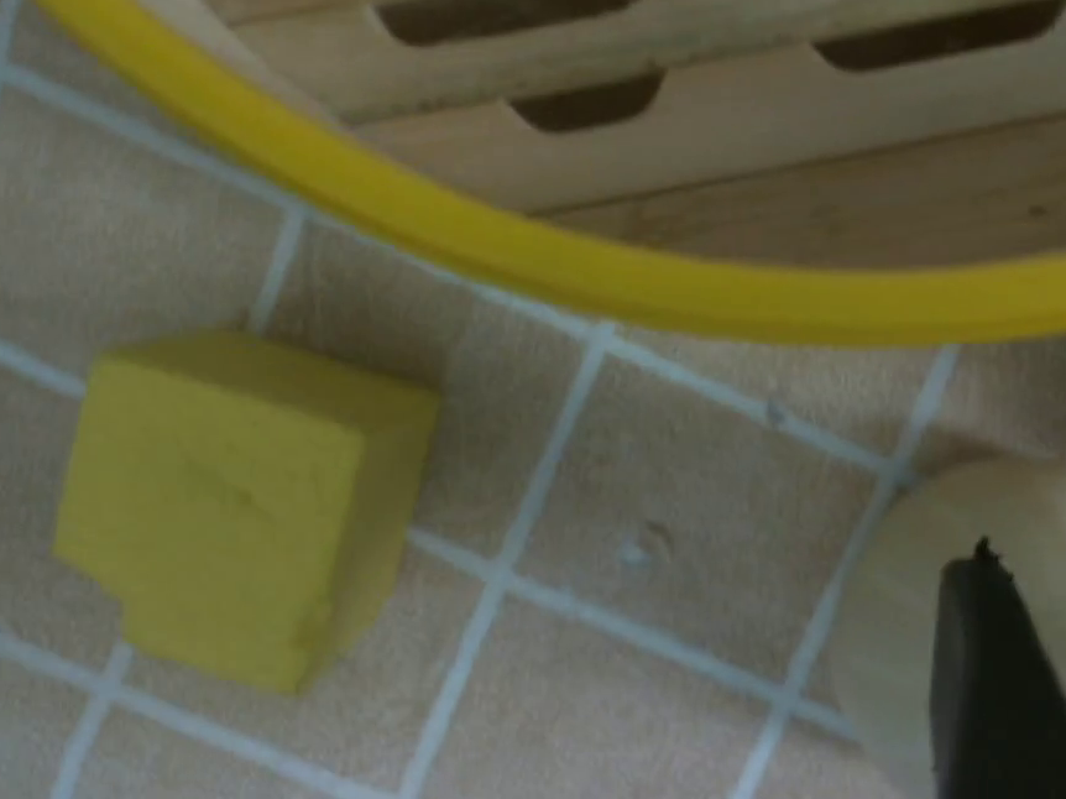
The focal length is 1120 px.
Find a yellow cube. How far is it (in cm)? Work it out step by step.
Pixel: (247, 457)
Opposite edges: (69, 462), (401, 549)
Span in the image = √((401 − 69)² + (549 − 462)²) = 343 px
Actual span ≈ 4.5 cm
Distance = focal length × actual span / span in the image = 1120 × 4.5 / 343 = 14.7 cm
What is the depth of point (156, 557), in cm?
13.9
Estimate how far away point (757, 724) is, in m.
0.172
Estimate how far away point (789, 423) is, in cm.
16.8
